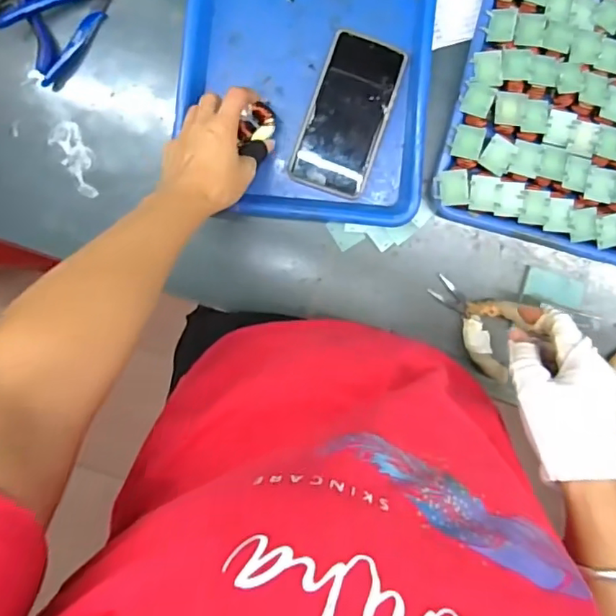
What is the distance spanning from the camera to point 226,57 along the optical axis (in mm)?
543

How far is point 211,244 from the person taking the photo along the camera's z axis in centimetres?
58.3

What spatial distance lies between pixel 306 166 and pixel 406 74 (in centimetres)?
14.6

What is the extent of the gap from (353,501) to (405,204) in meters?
0.36

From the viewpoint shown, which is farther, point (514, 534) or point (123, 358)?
point (123, 358)

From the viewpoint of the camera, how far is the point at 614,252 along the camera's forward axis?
1.713 ft

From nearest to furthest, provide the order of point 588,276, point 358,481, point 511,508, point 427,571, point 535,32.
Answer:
point 427,571, point 358,481, point 511,508, point 535,32, point 588,276

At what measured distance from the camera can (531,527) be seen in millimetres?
283

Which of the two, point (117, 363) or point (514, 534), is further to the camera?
point (117, 363)

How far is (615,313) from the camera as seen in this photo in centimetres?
56.4

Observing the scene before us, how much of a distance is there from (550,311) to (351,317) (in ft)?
0.77

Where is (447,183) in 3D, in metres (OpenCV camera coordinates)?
(0.139, -0.125, 0.508)

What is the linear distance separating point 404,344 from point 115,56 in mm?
416

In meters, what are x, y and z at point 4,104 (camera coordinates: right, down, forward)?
(-0.299, -0.212, 0.580)

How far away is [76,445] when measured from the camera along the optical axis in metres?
0.34

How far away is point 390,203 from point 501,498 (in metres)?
0.34

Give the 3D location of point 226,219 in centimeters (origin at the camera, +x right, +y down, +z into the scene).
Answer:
(-8.0, -9.7, 57.8)

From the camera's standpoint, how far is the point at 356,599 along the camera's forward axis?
0.694 ft

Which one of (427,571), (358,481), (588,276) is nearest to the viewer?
(427,571)

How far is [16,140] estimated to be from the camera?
584 millimetres

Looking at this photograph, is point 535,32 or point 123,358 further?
point 535,32

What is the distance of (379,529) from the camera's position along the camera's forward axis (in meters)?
0.24

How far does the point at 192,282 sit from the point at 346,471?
36.7 cm
